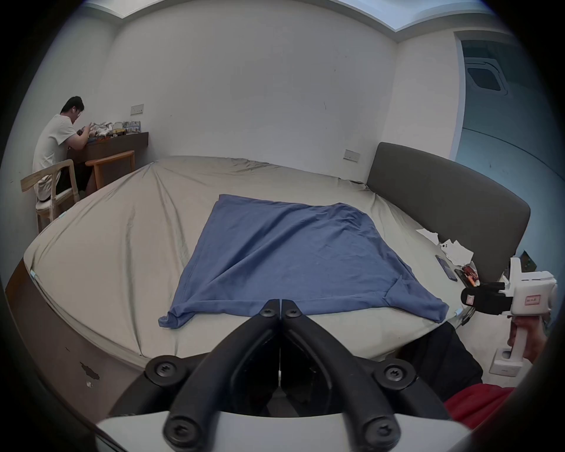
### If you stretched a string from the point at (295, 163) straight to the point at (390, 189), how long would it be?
It's about 2.9 feet.

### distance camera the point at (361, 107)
4.0 feet, roughly.

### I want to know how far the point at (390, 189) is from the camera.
Depth: 4.0 feet.

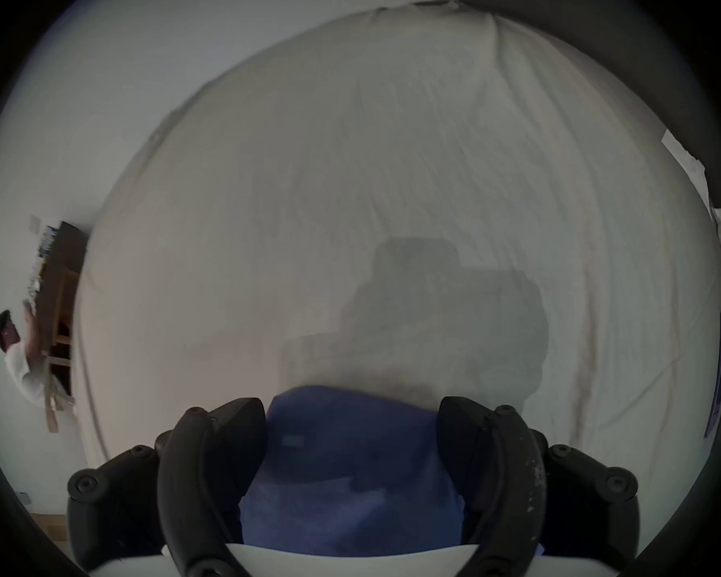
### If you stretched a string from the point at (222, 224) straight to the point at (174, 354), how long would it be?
It's about 0.4 feet.

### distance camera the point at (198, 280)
0.5 feet, roughly.

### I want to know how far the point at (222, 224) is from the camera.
Depth: 0.5 feet.

